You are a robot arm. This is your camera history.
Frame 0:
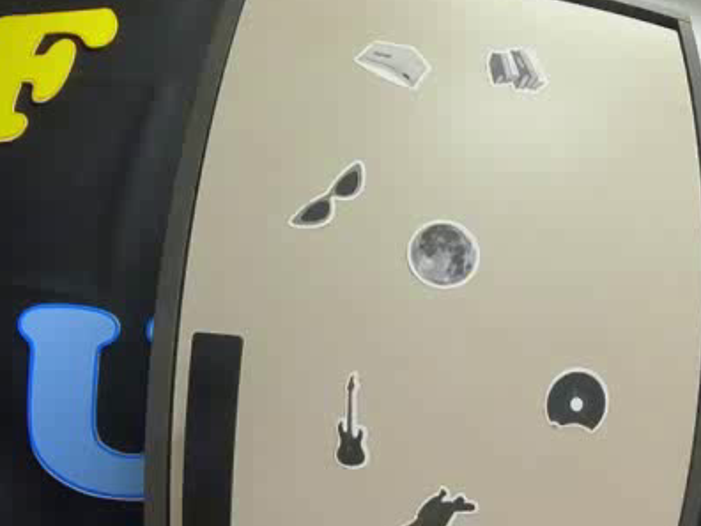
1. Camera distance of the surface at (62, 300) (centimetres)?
Close to 78.9 cm.
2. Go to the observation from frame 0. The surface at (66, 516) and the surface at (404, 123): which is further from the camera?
The surface at (66, 516) is the farther one.
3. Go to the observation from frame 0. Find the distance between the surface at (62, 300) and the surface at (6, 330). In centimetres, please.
Close to 10.9 cm.
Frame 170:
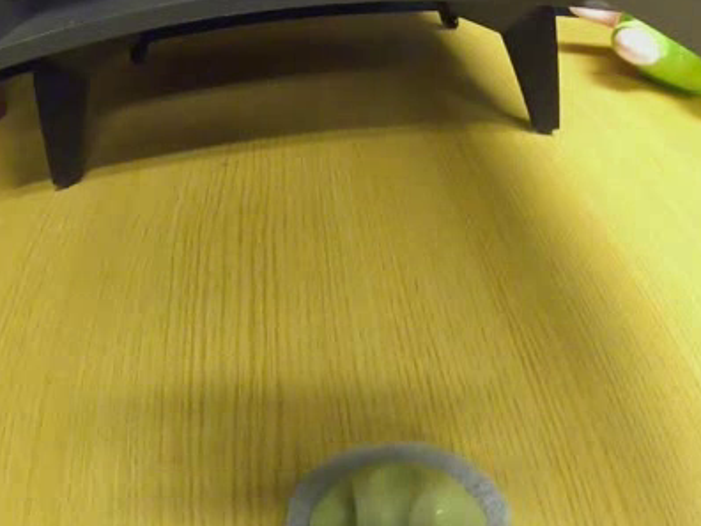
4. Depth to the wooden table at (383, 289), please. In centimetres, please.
It's roughly 26.1 cm from the lens.
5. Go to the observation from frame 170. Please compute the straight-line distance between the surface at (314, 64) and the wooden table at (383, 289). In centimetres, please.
They're about 29.9 cm apart.
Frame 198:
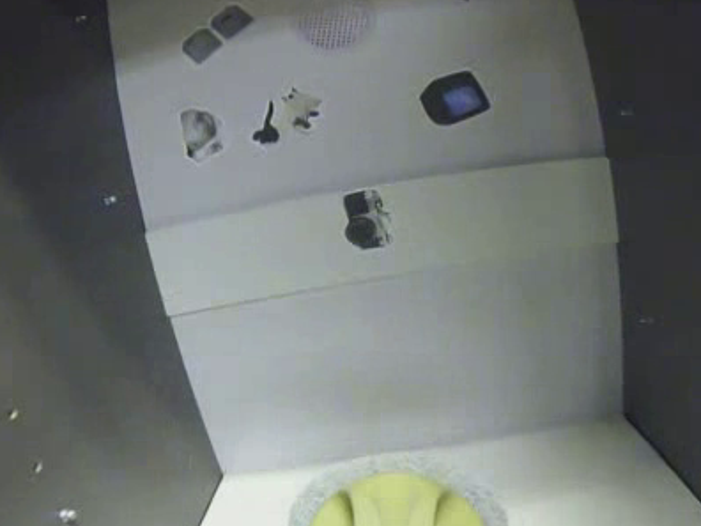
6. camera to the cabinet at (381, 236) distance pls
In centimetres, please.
41.7 cm, roughly.
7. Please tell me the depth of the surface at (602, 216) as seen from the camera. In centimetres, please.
It's about 40.1 cm away.
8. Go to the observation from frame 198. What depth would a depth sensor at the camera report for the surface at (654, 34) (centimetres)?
I'd estimate 27.3 cm.
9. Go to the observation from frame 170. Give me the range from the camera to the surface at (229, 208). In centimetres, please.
Somewhere near 31.6 cm.
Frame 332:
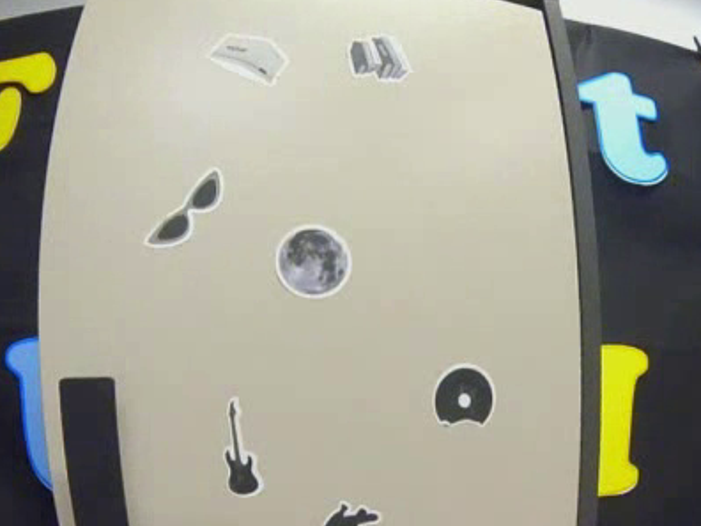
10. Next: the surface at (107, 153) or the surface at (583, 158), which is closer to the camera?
the surface at (107, 153)
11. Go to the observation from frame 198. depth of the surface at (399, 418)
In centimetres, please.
Roughly 44.3 cm.
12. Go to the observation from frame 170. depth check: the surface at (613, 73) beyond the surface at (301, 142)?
Yes
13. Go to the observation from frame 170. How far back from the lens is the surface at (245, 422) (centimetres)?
Looks like 21.0 cm.
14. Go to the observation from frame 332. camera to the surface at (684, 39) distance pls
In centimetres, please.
Approximately 113.2 cm.
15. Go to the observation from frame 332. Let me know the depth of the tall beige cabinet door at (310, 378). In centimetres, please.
The tall beige cabinet door at (310, 378) sits about 33.4 cm away.
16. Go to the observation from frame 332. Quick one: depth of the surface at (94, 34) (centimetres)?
Roughly 32.9 cm from the viewpoint.
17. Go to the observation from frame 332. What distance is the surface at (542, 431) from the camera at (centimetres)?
It's 36.0 cm away.
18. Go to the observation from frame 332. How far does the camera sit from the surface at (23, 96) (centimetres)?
Roughly 92.9 cm.
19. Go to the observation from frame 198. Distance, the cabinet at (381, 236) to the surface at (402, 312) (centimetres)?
About 6.7 cm apart.
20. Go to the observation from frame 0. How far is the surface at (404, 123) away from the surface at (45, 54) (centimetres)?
It comes to 84.9 cm.
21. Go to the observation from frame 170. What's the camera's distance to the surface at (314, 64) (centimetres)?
47.0 cm, roughly.
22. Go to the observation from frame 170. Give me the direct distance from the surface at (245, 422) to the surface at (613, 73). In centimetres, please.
~45.7 cm
